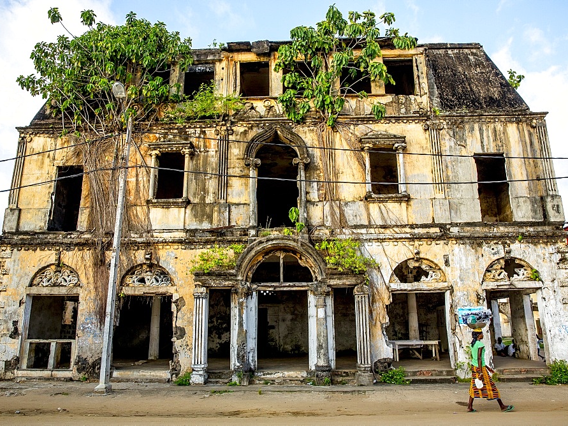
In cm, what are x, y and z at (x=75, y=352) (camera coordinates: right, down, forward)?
(-590, 396, 1242)

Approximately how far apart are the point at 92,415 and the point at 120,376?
158 inches

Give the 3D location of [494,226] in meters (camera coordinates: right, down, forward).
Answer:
(6.20, 0.39, 12.78)

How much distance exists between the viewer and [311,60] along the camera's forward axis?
14193 millimetres

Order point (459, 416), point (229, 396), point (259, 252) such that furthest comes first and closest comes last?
1. point (259, 252)
2. point (229, 396)
3. point (459, 416)

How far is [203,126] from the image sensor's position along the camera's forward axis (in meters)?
14.0

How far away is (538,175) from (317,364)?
8791mm

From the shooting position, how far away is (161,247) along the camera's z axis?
1297cm

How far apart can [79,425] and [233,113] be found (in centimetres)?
961

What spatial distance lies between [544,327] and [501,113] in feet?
21.5

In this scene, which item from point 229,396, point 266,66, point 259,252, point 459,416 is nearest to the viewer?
point 459,416

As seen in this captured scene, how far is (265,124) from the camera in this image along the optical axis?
13907 mm

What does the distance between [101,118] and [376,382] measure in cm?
1153

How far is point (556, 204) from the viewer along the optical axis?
42.1 feet

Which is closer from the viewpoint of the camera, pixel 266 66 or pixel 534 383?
pixel 534 383

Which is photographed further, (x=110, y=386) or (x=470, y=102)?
(x=470, y=102)

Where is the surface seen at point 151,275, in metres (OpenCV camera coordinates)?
(-3.93, 1.86, 12.97)

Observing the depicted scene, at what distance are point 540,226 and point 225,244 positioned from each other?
925cm

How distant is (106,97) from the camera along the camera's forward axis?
14.0 meters

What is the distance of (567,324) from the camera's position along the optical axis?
1209 cm

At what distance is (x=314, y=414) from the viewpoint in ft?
27.5

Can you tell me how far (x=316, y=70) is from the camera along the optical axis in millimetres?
14425

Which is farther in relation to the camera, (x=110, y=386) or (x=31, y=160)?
(x=31, y=160)
